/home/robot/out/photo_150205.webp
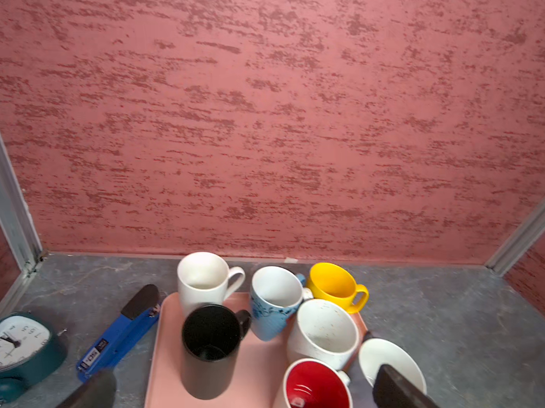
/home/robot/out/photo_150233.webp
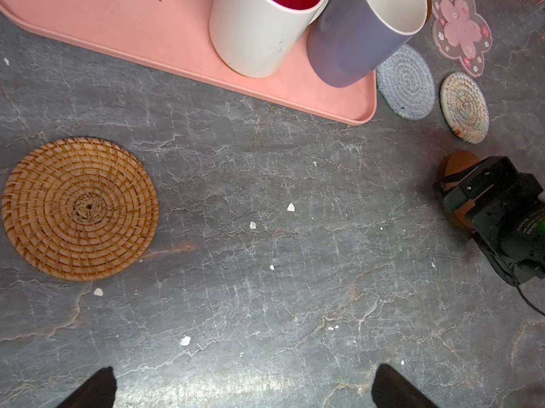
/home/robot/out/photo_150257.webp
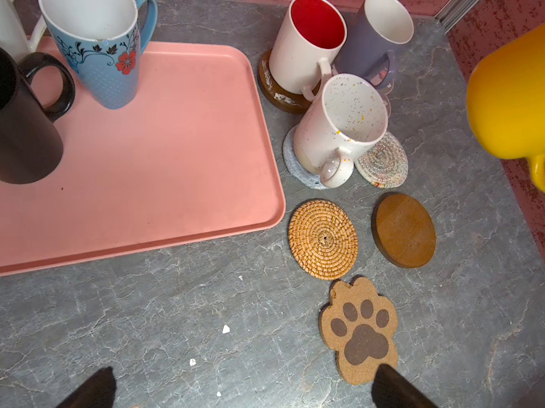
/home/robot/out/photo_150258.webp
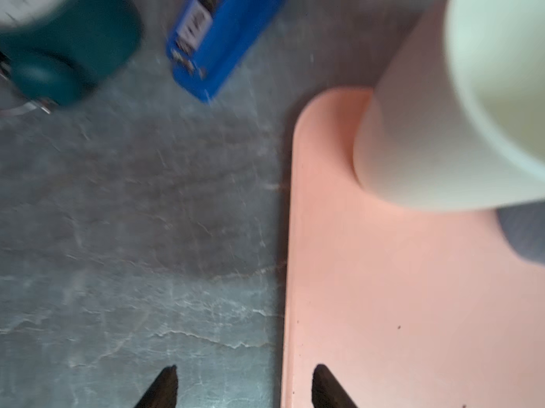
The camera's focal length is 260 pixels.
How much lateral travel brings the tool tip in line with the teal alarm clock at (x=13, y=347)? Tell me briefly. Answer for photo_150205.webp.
29.5 cm to the left.
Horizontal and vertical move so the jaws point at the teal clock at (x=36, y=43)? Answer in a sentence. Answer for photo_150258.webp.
Move 11.1 cm to the left and 10.9 cm up.
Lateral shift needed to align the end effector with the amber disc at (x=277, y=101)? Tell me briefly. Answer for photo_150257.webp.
About 5.5 cm to the right.
